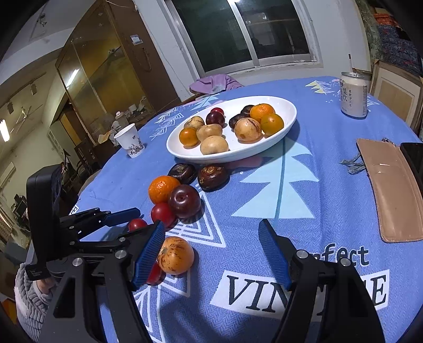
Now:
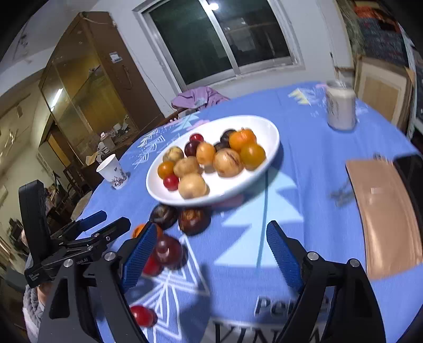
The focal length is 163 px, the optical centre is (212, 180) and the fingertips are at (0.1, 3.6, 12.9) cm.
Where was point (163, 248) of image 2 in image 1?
[181, 196]
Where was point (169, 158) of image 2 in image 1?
[190, 125]
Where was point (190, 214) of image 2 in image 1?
[210, 169]
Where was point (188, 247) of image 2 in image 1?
[206, 201]
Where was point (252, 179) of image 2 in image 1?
[271, 143]
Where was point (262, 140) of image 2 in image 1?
[280, 116]
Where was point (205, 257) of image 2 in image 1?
[222, 210]
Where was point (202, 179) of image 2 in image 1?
[224, 140]
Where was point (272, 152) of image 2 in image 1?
[290, 123]
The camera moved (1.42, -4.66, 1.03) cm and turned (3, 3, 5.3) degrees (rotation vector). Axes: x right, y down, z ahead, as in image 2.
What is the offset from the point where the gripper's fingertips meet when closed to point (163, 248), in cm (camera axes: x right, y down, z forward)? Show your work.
Match in image 1: (181, 196)
Lens distortion: too large to triangulate
Estimated depth ≈ 16.7 cm
Right of the camera ≈ -5.5 cm
Down from the camera ≈ 7.7 cm
Offset = (right, down, depth) − fingertips = (-5.5, 7.7, 16.7) − (0.1, 3.6, 12.9) = (-5.6, 4.1, 3.8) cm
If I closed now, would that point be between the fingertips? no
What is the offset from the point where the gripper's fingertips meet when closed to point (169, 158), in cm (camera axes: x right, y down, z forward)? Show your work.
Match in image 1: (190, 125)
Lens distortion: too large to triangulate
Estimated depth ≈ 31.3 cm
Right of the camera ≈ -8.5 cm
Down from the camera ≈ -4.3 cm
Offset = (right, down, depth) − fingertips = (-8.5, -4.3, 31.3) − (0.1, 3.6, 12.9) = (-8.6, -7.9, 18.4) cm
If I closed now, would that point be between the fingertips? no
